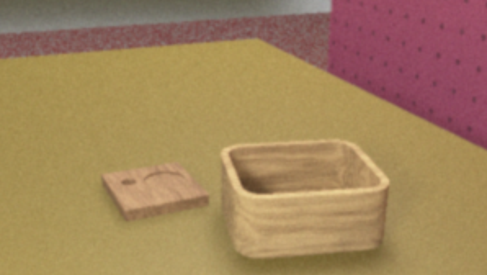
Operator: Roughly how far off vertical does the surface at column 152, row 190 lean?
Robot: Approximately 85 deg
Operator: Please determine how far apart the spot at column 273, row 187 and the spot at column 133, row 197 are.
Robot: Approximately 15 cm
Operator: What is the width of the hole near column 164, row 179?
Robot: Approximately 5 cm
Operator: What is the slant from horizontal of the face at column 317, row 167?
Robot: Approximately 90 deg
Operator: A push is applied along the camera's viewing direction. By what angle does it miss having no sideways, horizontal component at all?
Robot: Approximately 70 deg
